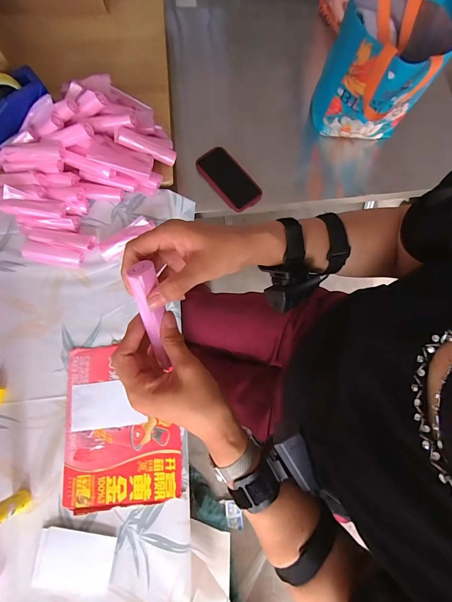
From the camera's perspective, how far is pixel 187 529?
1.715ft

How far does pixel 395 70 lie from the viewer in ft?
1.902

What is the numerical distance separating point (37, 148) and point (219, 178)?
382 mm

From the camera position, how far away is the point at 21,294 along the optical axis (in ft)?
2.051

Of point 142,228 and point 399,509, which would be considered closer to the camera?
point 399,509

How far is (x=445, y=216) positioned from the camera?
0.271 meters

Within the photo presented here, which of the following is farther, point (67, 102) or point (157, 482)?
point (67, 102)

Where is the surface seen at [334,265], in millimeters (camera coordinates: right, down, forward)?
(134, -44, 382)

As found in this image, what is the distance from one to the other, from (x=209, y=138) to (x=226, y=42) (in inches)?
16.19

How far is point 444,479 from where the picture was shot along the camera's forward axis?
18.2 cm

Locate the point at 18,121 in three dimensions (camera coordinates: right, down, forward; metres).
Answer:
(-0.442, -0.382, 0.658)

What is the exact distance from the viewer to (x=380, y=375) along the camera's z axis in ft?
0.879

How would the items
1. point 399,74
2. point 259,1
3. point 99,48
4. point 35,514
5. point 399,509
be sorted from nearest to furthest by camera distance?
point 399,509
point 35,514
point 399,74
point 99,48
point 259,1

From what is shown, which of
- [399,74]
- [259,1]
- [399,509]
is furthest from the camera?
[259,1]

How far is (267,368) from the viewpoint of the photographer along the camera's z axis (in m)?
0.594

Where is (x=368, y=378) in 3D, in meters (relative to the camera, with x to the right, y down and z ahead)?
(0.130, 0.071, 0.282)

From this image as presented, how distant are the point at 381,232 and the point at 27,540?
28.27 inches

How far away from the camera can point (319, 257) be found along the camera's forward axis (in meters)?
0.371

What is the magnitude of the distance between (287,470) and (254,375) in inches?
10.49

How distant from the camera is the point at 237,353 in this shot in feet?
2.057

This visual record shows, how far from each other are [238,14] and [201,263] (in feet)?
3.328

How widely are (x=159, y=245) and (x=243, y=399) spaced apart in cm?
34.6

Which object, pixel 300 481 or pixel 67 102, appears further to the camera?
pixel 67 102
